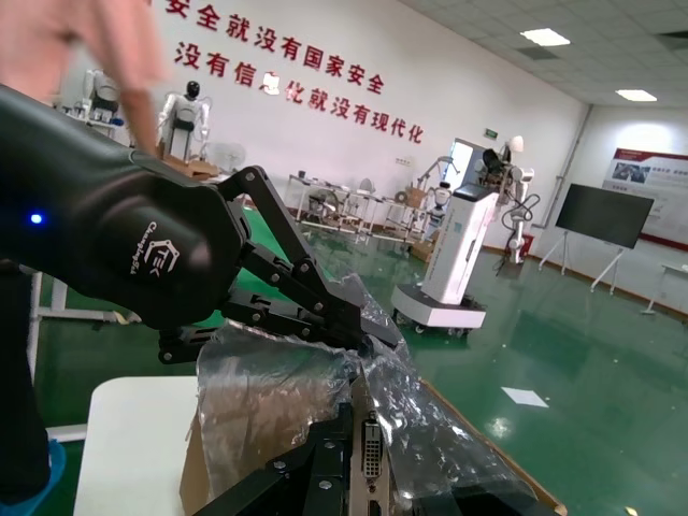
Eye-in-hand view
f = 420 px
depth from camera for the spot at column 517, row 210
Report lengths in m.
I'd say 3.16 metres.

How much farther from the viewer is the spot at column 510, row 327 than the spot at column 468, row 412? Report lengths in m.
It's 1.66 metres deeper.

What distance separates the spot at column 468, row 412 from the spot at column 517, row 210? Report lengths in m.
It comes to 1.61 metres.

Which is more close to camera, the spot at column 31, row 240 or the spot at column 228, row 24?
That would be the spot at column 31, row 240.

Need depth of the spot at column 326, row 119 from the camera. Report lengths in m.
I'd say 6.38 metres.

